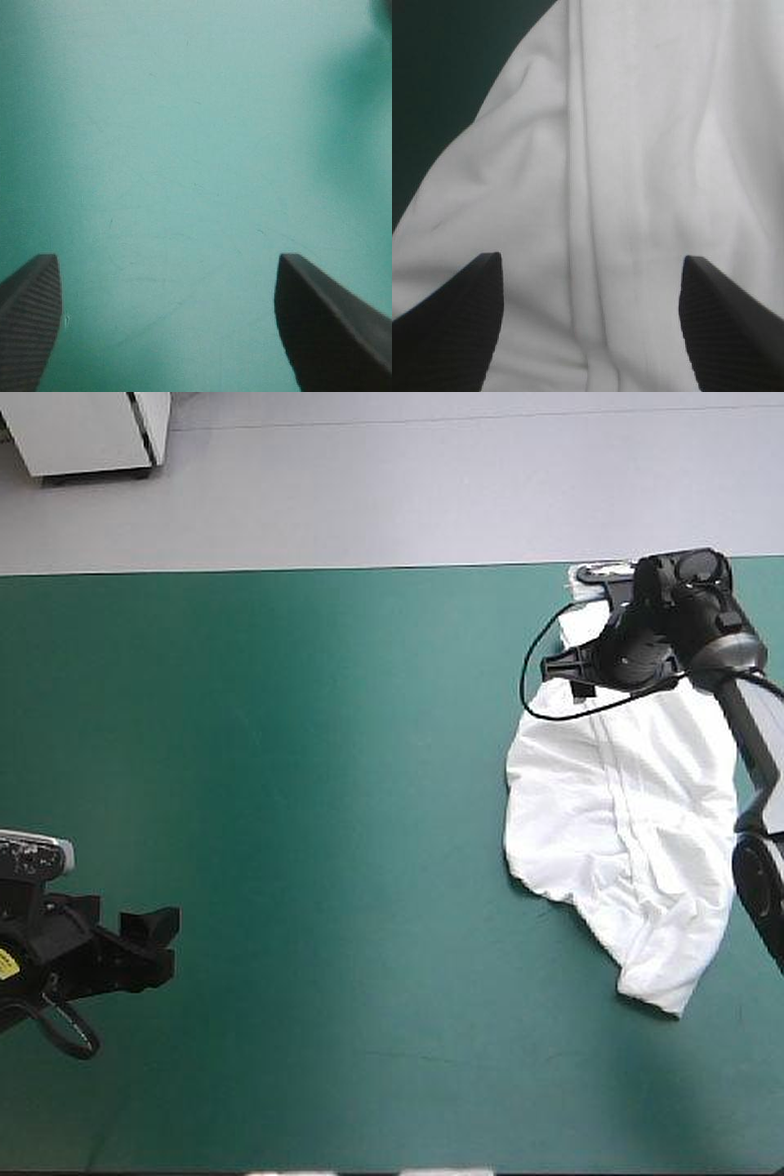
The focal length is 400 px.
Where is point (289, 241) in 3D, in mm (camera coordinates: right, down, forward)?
(71, 35, 319)

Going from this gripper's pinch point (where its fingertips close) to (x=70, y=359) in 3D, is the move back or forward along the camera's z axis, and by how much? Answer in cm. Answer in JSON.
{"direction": "forward", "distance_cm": 13.4}

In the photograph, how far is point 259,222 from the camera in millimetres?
318

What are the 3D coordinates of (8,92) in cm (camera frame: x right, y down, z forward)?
(-14.7, -8.1, 30.6)

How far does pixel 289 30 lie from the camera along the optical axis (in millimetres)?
398

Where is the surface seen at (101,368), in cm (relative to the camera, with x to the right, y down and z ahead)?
(-6.0, 10.8, 25.7)

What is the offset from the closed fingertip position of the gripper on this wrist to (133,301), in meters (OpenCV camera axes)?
(-0.035, 0.046, 0.154)

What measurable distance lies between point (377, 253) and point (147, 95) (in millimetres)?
224

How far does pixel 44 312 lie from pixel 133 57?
11.20 inches

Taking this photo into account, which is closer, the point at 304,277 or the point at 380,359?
the point at 380,359

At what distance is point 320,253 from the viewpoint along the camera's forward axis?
1.055 ft

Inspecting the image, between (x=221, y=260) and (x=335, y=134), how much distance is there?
0.160 meters

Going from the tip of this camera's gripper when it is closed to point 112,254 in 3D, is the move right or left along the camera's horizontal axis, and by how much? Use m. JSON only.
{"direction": "left", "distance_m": 0.052}

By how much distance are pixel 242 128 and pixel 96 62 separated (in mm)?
136

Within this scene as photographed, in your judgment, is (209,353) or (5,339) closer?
(5,339)

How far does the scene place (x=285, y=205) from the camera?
0.329 m

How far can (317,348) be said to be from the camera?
0.096m

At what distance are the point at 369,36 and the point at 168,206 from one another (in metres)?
0.284

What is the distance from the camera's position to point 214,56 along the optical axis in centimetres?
36.6

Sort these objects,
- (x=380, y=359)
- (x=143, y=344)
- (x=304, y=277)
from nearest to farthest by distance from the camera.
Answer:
(x=380, y=359) < (x=304, y=277) < (x=143, y=344)

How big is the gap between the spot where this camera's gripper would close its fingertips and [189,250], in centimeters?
17.7

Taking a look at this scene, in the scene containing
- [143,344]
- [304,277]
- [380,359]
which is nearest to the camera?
[380,359]

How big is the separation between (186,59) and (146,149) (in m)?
0.099

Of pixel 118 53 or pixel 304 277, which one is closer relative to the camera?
pixel 304 277

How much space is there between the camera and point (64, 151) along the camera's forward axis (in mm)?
300

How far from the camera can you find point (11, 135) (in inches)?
11.60

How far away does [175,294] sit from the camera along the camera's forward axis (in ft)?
0.933
